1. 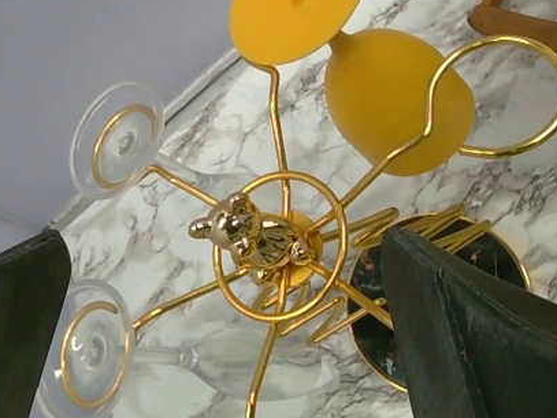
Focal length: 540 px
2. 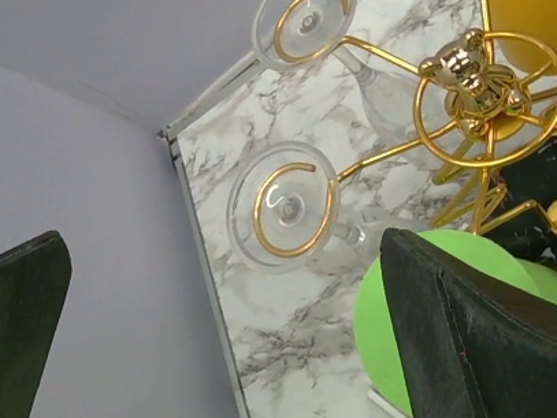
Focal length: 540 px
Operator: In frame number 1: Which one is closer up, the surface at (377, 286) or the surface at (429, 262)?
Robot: That's the surface at (429, 262).
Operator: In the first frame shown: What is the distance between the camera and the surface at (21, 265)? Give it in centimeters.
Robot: Somewhere near 11.6 centimeters.
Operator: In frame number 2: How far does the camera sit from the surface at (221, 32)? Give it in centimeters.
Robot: Roughly 70.7 centimeters.
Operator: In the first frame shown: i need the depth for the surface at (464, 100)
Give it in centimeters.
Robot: The camera is 35.2 centimeters from the surface at (464, 100).
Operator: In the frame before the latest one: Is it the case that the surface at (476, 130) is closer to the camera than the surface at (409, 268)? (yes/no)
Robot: no
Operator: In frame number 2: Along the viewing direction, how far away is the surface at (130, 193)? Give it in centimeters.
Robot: The camera is 71.3 centimeters from the surface at (130, 193).
